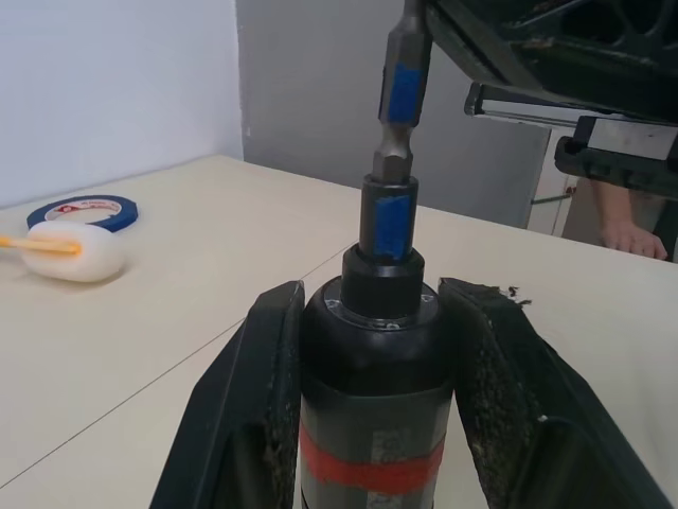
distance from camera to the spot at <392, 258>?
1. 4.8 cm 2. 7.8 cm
2
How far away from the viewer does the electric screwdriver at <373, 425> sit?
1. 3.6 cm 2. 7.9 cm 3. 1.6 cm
2
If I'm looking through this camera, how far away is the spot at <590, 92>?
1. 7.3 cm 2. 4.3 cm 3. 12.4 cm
1
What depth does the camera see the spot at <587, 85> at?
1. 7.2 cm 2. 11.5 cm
1
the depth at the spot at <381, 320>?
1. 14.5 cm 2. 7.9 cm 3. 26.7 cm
2
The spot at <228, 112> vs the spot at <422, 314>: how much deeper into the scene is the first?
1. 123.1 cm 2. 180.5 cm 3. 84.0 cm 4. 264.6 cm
3
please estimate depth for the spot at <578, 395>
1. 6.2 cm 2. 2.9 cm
1
